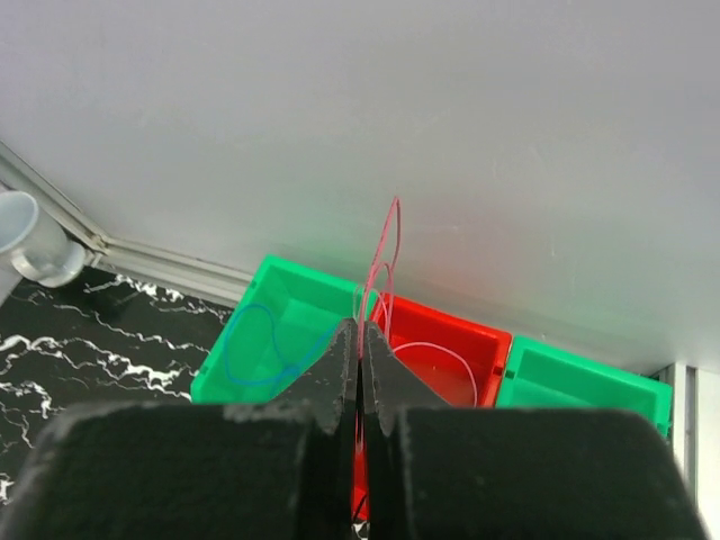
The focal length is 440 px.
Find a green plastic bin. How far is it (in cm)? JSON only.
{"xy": [546, 376], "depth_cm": 39.1}
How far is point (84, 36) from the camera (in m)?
0.286
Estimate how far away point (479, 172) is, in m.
0.282
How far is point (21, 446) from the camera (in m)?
0.452
